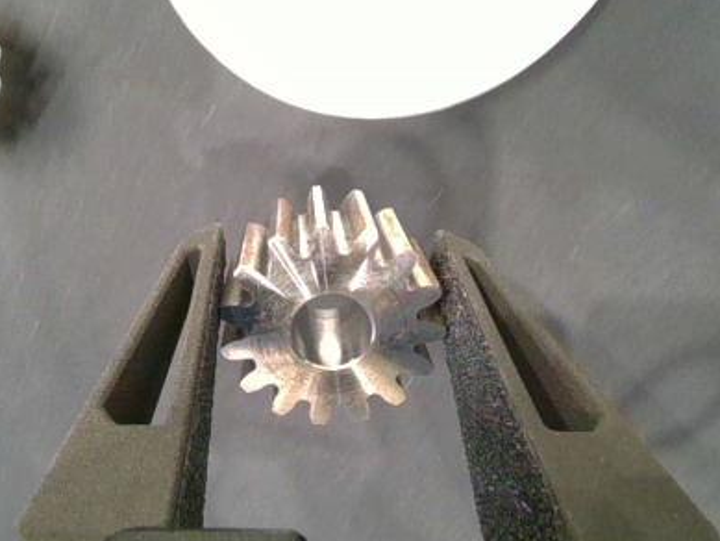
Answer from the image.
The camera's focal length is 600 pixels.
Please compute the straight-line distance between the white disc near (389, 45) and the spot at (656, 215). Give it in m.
0.093 m
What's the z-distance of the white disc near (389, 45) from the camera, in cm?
17.0 cm
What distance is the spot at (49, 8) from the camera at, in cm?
17.0 cm
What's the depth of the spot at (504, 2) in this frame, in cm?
16.9 cm
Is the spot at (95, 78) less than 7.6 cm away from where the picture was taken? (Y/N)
N
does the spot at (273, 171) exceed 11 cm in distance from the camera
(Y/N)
Y
